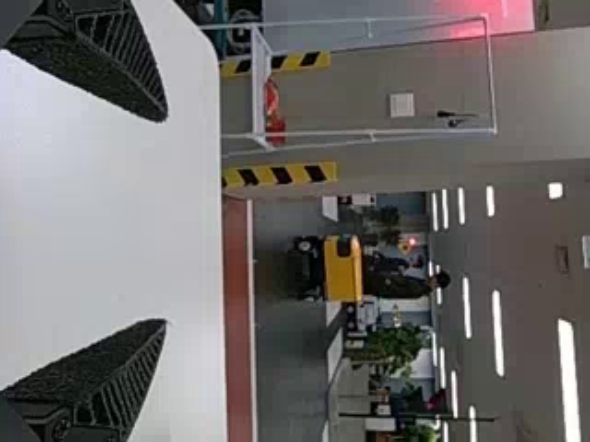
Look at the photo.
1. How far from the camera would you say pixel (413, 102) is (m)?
It's roughly 2.064 metres from the lens.
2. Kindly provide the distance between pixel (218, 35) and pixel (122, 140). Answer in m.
That's roughly 2.211 metres.
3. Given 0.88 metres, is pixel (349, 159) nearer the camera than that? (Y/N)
N
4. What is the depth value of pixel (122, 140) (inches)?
15.9 inches, roughly.
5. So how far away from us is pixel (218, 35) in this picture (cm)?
It's about 235.6 centimetres away.
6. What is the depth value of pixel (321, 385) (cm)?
583.8 centimetres from the camera.
